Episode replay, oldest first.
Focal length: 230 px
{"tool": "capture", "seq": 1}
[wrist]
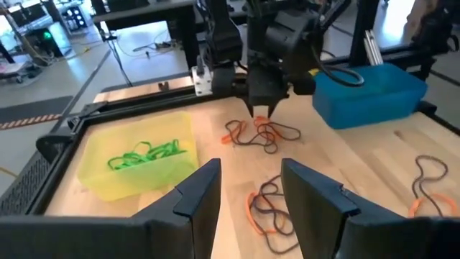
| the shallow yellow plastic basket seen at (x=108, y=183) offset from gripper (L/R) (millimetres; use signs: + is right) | -200 |
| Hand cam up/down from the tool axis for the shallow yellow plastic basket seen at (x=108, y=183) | down |
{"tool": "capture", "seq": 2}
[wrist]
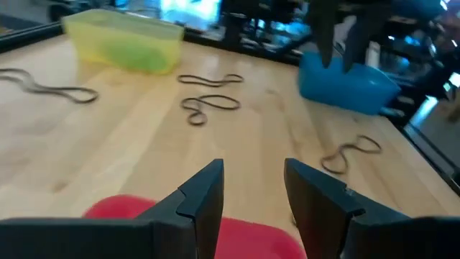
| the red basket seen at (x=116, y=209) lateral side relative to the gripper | left |
